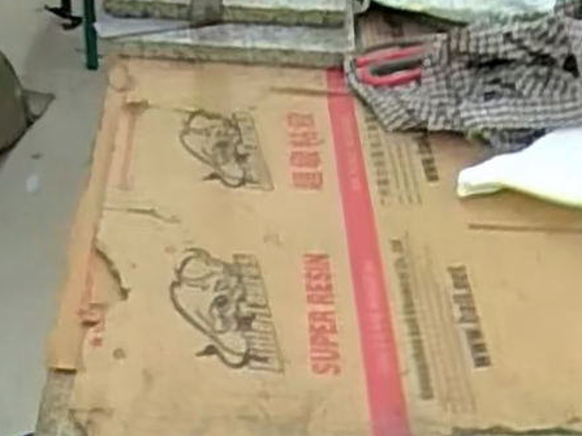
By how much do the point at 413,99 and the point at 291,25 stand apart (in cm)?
19.8

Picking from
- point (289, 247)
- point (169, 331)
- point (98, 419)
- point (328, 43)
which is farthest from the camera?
point (328, 43)

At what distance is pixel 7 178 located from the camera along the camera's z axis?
6.148 ft

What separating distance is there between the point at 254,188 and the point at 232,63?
0.235 meters

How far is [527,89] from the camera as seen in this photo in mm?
1019

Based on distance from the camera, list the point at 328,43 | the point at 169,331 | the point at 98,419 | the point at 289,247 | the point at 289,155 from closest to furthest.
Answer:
1. the point at 98,419
2. the point at 169,331
3. the point at 289,247
4. the point at 289,155
5. the point at 328,43

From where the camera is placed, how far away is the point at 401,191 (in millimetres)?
942

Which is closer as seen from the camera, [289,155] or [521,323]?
[521,323]

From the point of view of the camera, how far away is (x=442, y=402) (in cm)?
74.6

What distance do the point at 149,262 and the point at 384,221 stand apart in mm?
226

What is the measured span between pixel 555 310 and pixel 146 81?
20.20 inches

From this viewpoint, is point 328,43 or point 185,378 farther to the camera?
point 328,43

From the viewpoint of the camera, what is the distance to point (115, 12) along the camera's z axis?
113.1 cm

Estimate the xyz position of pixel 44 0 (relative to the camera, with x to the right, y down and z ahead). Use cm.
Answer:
(-65.7, -58.0, 248.6)

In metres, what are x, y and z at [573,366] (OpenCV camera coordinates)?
(0.227, 0.121, 0.784)

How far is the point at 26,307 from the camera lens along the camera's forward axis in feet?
5.598

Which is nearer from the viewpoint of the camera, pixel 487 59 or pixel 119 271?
pixel 119 271

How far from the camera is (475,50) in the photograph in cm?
103.1

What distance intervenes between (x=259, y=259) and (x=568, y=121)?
0.380 meters

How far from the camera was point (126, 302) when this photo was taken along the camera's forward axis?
0.788 m

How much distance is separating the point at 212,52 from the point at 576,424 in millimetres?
603

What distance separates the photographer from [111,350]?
29.29 inches

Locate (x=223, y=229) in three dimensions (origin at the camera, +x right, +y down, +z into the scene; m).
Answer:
(-0.064, 0.011, 0.877)
